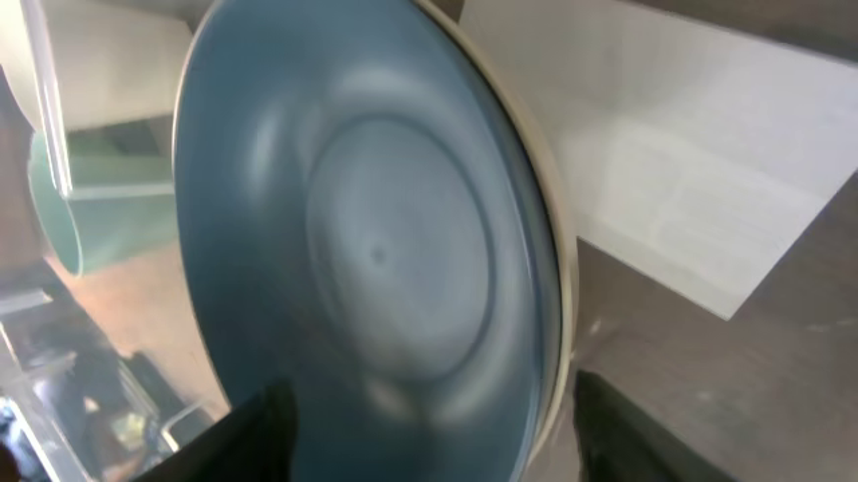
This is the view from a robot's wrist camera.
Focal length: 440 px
gap fingertips the green cup @ (111, 225) (centimeters)	24
